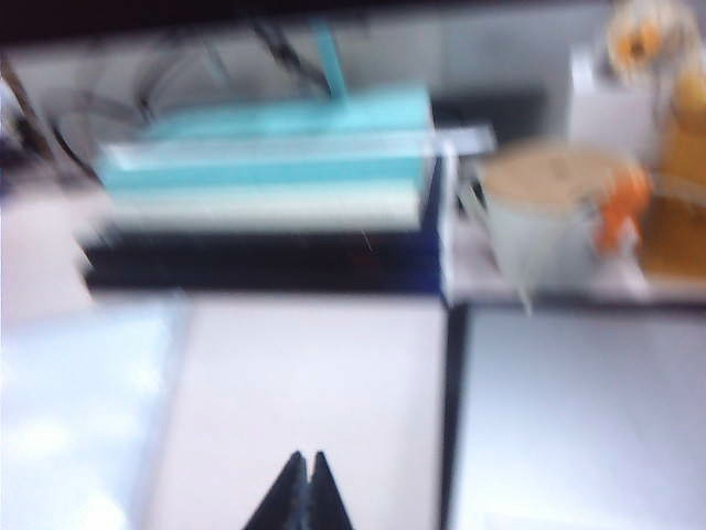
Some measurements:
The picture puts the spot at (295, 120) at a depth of 18.1 inches.
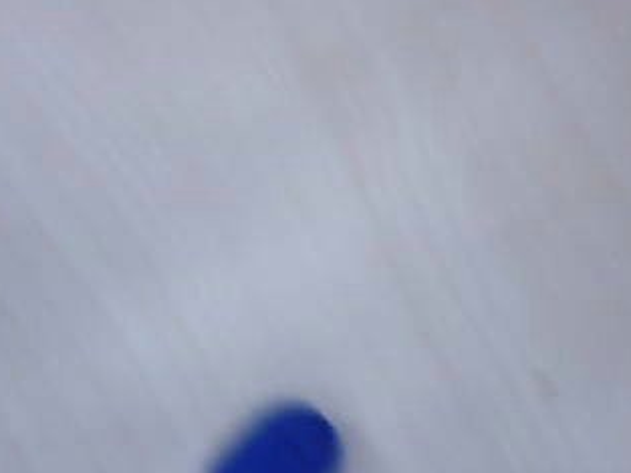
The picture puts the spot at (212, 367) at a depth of 5.7 inches.
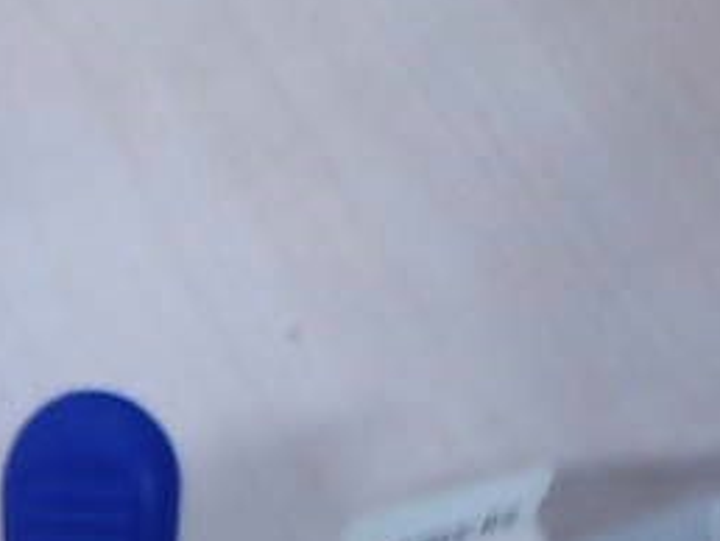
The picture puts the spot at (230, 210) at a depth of 10.1 inches.
